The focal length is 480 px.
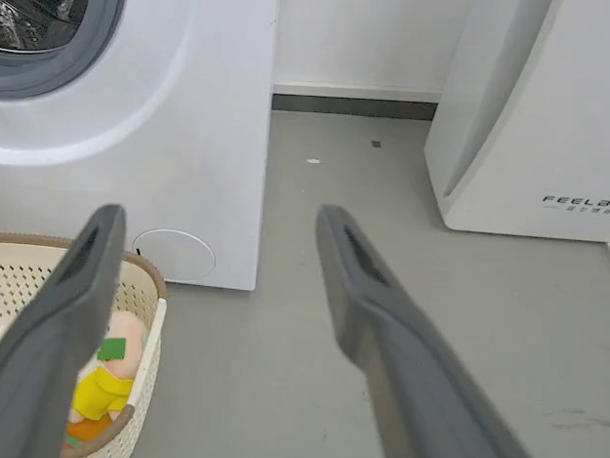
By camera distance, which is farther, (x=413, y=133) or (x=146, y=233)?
(x=413, y=133)

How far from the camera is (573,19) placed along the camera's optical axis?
551mm

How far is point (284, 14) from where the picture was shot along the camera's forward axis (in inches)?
35.12

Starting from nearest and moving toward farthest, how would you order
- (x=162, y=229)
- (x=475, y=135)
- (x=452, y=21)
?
1. (x=162, y=229)
2. (x=475, y=135)
3. (x=452, y=21)

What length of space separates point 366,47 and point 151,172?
59.5 cm

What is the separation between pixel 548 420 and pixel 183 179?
0.515 metres

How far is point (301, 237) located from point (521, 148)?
33.2cm

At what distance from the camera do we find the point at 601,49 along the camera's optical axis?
0.577 m

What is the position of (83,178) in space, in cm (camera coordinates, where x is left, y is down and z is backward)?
(25.5, -5.8, -51.9)

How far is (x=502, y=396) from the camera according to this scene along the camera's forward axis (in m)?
0.654

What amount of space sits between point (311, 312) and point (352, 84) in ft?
1.707

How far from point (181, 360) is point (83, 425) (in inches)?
6.58

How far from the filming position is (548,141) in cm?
67.8

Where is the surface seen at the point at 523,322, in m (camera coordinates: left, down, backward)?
(-0.295, 0.126, -0.736)

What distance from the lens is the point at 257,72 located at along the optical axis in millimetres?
426

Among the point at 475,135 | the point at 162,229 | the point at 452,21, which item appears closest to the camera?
the point at 162,229

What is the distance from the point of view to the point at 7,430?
0.060m

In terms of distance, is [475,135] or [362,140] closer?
[475,135]

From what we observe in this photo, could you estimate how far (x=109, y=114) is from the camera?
47.6 cm

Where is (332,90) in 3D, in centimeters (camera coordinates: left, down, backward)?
(-5.5, -29.0, -100.9)

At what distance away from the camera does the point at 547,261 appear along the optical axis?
81.9 cm

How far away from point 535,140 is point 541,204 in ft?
0.431

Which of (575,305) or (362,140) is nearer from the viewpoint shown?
(575,305)
